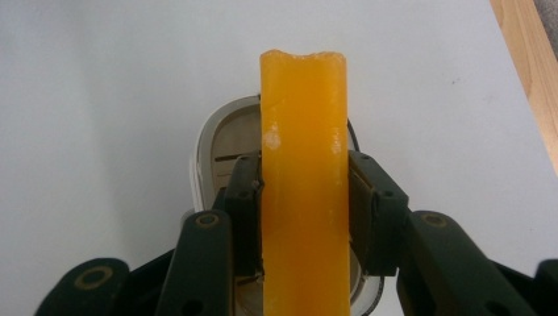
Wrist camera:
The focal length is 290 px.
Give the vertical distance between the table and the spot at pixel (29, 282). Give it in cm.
0.0 cm
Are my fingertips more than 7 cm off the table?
yes
